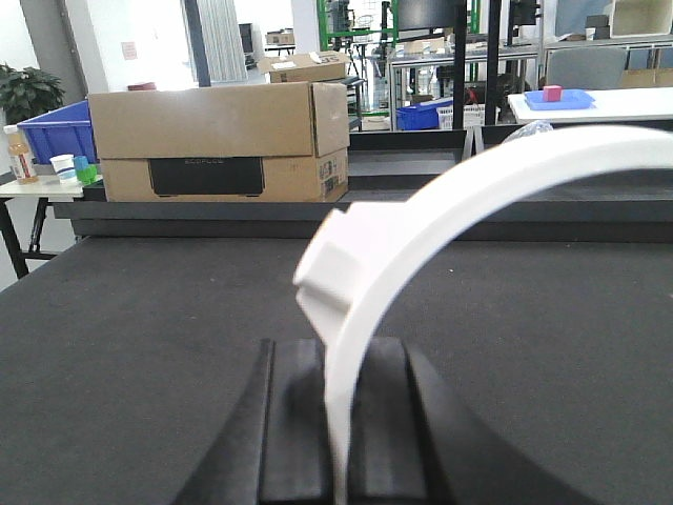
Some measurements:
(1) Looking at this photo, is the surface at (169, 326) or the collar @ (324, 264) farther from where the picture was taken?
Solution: From the camera's viewpoint, the farther of the surface at (169, 326) and the collar @ (324, 264) is the surface at (169, 326).
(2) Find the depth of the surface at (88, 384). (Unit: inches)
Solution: The z-distance from the camera to the surface at (88, 384) is 26.1 inches.
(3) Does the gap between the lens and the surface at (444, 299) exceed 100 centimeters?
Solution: nope
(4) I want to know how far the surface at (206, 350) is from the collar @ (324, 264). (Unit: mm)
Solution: The distance separating the surface at (206, 350) and the collar @ (324, 264) is roughly 656 millimeters.
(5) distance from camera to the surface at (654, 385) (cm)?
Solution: From the viewpoint of this photo, the surface at (654, 385) is 56.7 centimeters away.
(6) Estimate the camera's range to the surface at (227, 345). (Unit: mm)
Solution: The surface at (227, 345) lies at roughly 712 millimeters from the camera.
